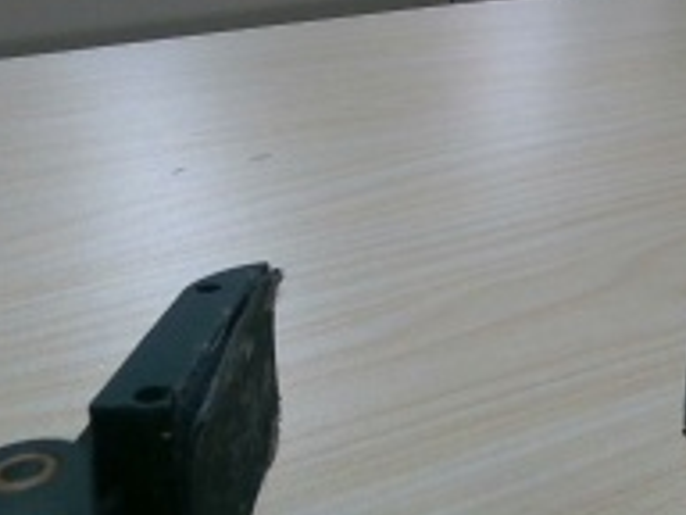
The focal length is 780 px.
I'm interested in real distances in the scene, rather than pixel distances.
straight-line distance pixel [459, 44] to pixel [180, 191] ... 22.4 centimetres.
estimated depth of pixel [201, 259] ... 27.1 centimetres.
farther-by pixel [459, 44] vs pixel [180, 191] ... 14.8 centimetres.
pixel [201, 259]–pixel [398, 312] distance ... 7.5 centimetres.
